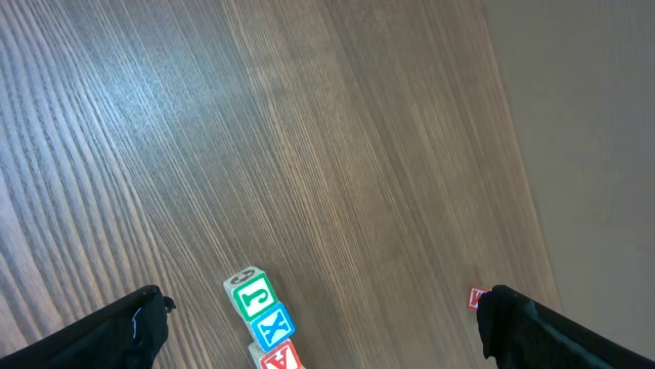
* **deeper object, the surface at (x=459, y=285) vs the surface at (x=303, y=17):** surface at (x=459, y=285)
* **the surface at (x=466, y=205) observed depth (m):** 0.435
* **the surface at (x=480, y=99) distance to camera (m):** 0.463
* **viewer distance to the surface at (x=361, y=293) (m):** 0.346
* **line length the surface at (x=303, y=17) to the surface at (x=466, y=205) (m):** 0.301
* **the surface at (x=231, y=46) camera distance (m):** 0.291
